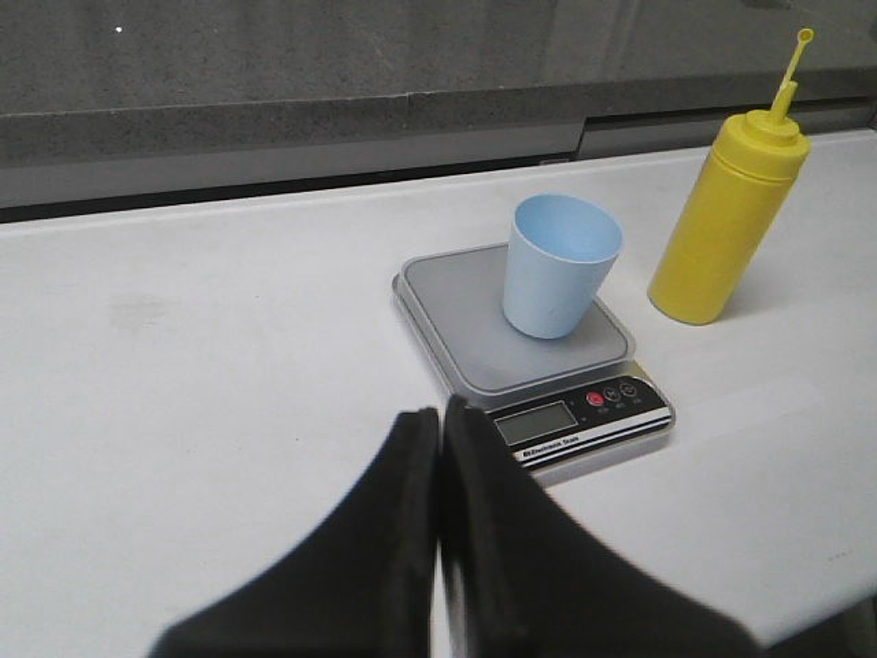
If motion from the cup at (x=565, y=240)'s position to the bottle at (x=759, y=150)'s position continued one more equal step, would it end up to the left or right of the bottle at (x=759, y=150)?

Right.

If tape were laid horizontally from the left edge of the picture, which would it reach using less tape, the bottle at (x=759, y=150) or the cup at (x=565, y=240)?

The cup.

